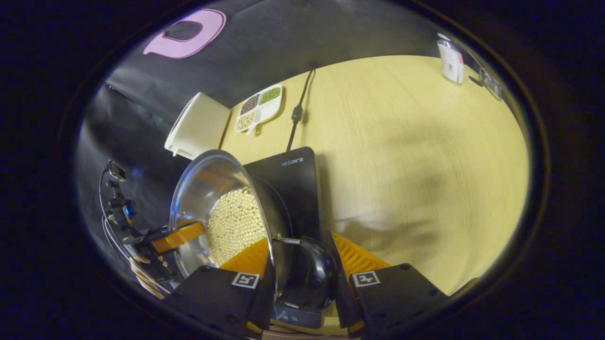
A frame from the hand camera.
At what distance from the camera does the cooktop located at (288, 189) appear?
approximately 19.0 cm
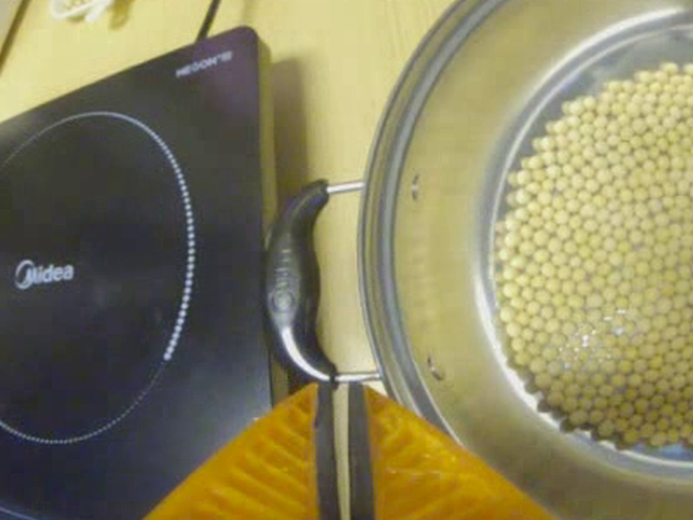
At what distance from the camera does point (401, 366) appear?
approximately 17.6 cm
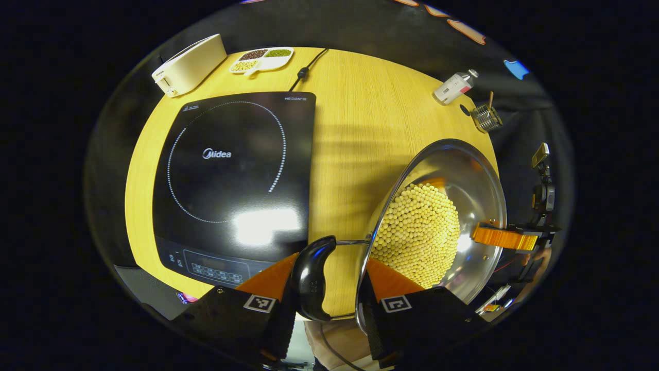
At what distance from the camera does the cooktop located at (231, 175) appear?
approximately 18.8 cm
